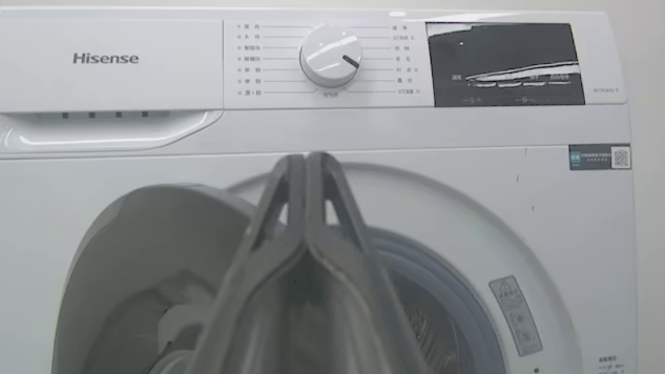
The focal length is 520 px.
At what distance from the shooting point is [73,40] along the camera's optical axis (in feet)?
1.49

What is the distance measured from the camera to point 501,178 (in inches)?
19.28

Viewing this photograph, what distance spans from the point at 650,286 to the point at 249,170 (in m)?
1.08

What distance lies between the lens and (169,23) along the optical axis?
1.528 feet

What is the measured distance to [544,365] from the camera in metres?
0.53

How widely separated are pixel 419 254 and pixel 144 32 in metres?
0.33

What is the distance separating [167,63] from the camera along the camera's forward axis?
18.16 inches

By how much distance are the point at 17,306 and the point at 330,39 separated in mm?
355

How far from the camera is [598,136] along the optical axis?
0.50 m

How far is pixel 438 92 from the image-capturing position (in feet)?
1.59

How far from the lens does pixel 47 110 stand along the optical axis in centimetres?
44.0

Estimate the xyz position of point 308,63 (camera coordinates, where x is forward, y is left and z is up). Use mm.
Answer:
(457, 22, 112)

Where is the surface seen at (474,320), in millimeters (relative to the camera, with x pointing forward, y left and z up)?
(513, -136, -129)

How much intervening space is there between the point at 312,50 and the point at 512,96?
0.651 feet

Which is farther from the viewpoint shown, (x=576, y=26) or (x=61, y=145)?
(x=576, y=26)

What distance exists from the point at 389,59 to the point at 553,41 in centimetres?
17.1

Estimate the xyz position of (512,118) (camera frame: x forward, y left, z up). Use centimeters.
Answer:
(49.1, -17.2, 6.6)

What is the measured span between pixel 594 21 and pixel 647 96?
2.631 ft

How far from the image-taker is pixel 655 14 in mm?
1164
